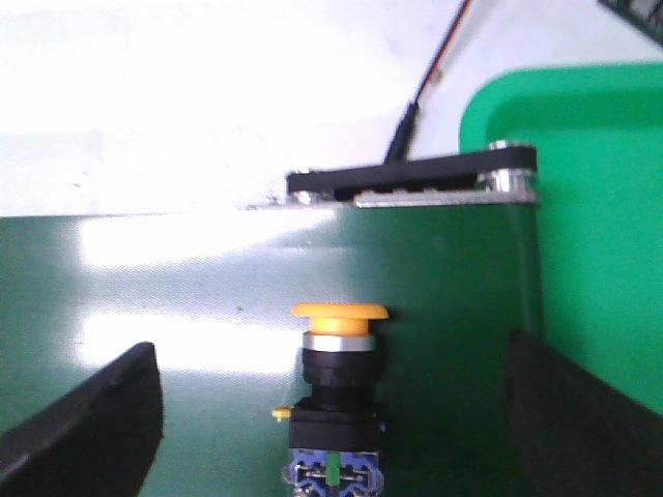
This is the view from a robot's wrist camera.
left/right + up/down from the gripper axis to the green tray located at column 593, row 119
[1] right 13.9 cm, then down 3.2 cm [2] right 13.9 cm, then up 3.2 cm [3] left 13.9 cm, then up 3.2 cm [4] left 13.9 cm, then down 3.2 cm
[2]
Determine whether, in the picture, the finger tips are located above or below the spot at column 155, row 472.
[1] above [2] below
[1]
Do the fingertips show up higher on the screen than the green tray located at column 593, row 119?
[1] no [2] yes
[1]
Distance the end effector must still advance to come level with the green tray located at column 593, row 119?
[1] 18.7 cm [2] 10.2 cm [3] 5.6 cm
[1]
